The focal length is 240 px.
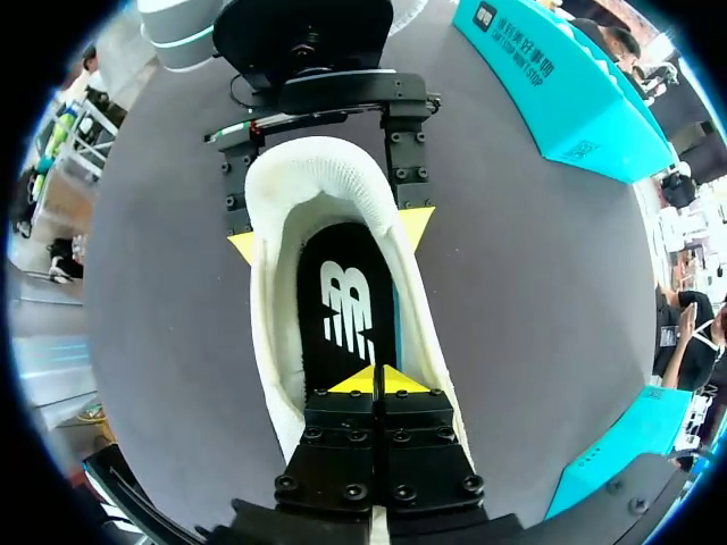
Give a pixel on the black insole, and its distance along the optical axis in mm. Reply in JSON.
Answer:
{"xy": [342, 300], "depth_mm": 125}

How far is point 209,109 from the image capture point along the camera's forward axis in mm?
174

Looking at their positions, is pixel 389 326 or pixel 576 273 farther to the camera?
pixel 576 273

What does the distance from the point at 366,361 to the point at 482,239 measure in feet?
0.446

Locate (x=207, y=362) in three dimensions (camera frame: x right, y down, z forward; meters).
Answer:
(-0.144, 0.069, 0.152)

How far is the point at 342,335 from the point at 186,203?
0.195 meters

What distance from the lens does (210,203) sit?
0.543 feet

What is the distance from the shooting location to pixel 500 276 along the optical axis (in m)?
0.184

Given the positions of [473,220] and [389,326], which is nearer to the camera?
[389,326]

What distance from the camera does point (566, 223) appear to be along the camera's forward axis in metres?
0.200

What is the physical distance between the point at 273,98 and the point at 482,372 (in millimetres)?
241

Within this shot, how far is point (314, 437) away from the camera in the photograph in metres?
0.065

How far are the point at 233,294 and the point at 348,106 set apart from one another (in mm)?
153

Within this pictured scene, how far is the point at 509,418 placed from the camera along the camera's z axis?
17.3 centimetres

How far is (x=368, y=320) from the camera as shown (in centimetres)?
12.5

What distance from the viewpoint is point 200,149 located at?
169 millimetres

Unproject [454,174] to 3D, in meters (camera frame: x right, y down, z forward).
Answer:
(0.066, -0.093, 0.190)

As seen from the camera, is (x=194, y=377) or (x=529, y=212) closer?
(x=194, y=377)
